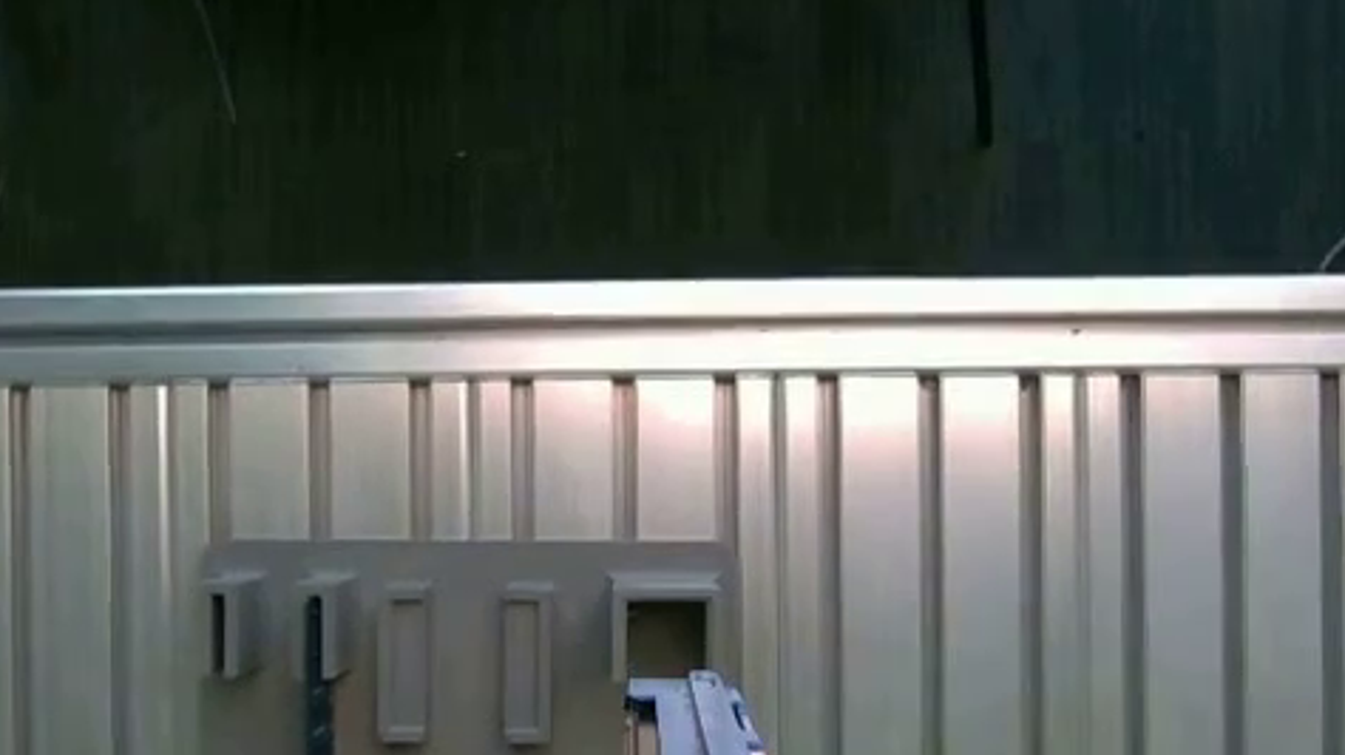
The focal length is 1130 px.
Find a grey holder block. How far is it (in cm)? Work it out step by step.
Position in the image: (526, 608)
Edge pixels: (527, 583), (527, 745)
Size in the image = 745 − 583 = 162 px
True size ≈ 6.0 cm
Distance = focal length × true size ÷ size in the image = 1130 × 6.0 ÷ 162 = 41.9 cm
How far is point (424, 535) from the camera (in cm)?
43.4
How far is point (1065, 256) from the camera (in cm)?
124.9
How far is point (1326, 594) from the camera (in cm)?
43.6
